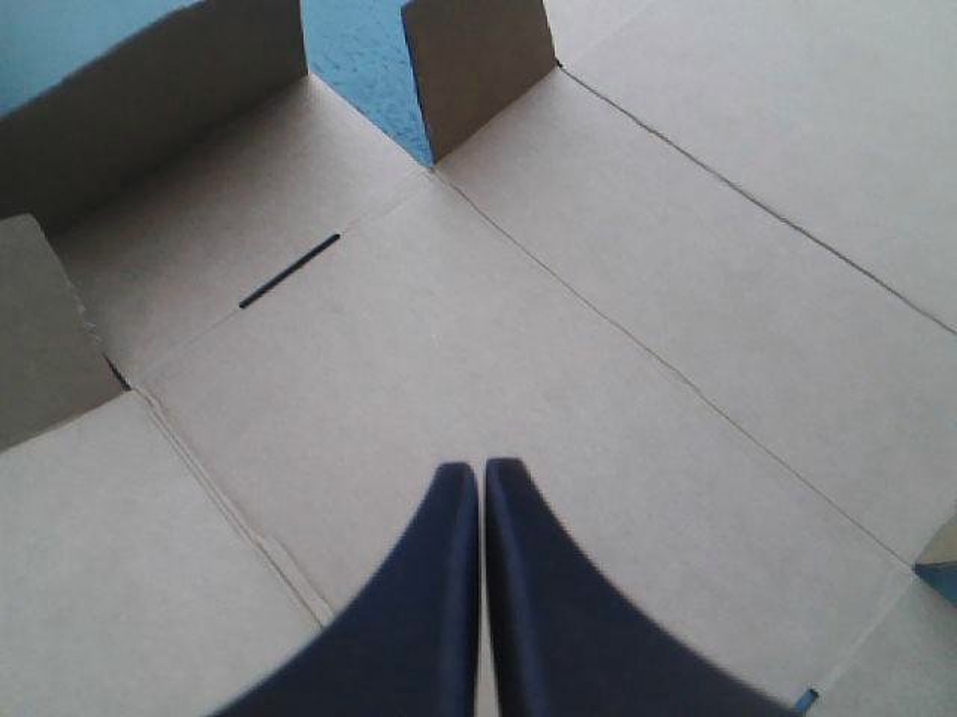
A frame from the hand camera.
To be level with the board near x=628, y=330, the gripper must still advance 21.7 cm.
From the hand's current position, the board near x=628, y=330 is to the right.
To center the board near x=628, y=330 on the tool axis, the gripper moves 7.3 cm right and 5.3 cm down.
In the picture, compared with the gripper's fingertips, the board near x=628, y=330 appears higher.
